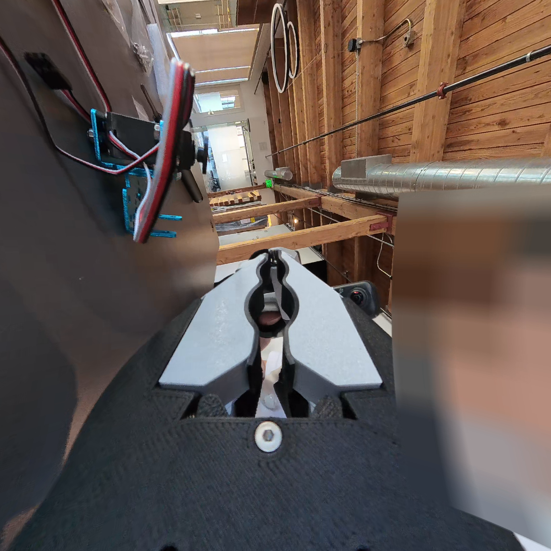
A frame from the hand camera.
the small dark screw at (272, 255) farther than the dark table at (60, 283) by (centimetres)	5
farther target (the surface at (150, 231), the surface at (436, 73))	surface at (436, 73)
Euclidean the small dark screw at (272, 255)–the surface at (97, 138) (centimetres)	10
